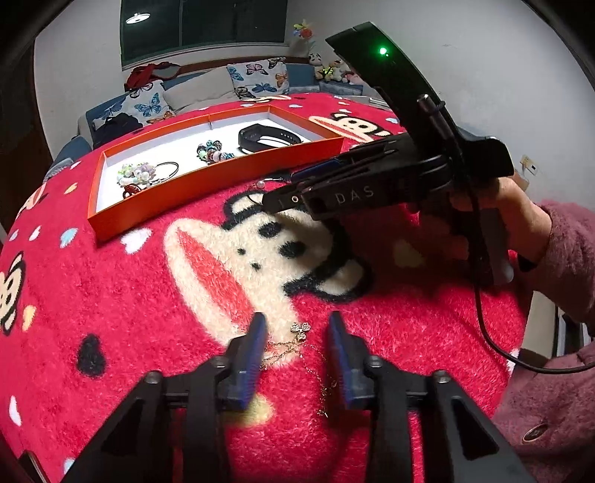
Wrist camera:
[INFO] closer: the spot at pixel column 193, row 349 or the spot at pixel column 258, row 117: the spot at pixel column 193, row 349
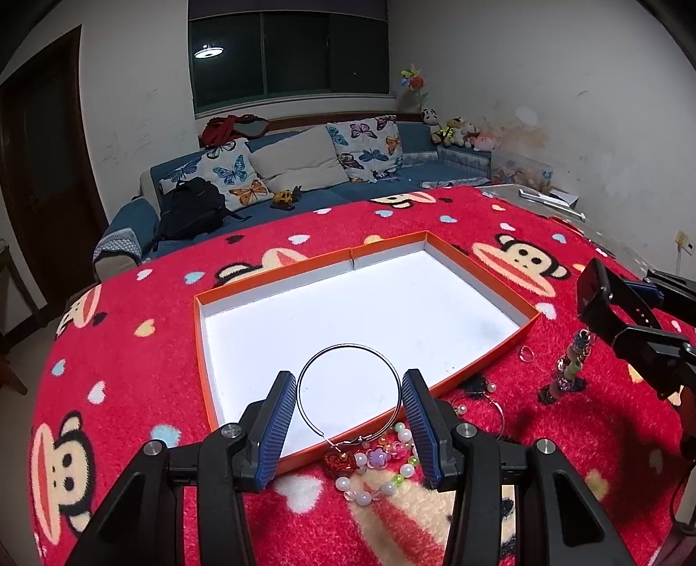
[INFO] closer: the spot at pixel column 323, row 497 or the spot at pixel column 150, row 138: the spot at pixel column 323, row 497
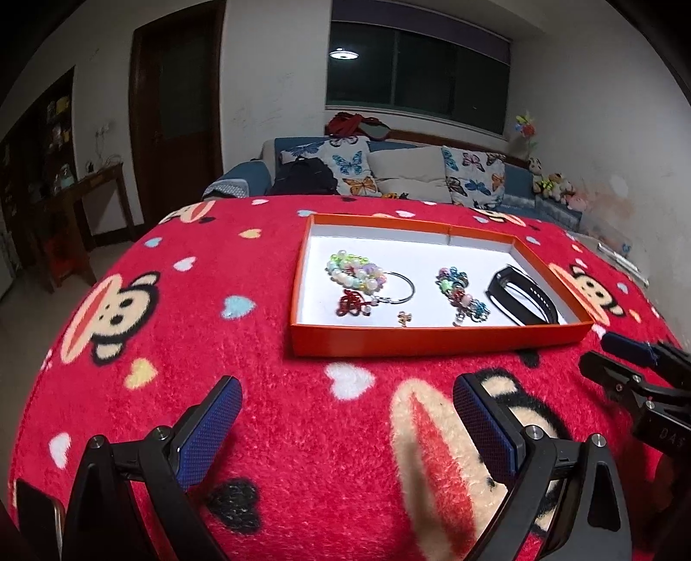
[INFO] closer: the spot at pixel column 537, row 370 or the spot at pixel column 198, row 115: the spot at pixel column 537, row 370
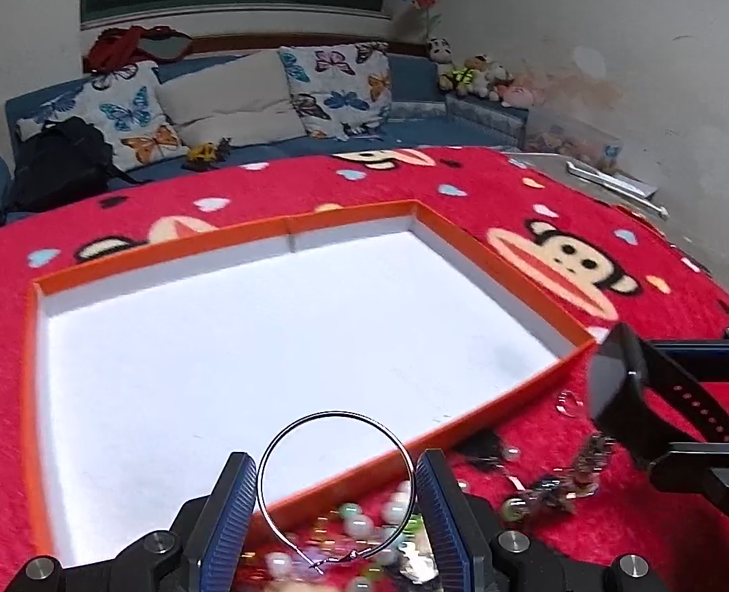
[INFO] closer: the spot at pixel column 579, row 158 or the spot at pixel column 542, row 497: the spot at pixel column 542, row 497
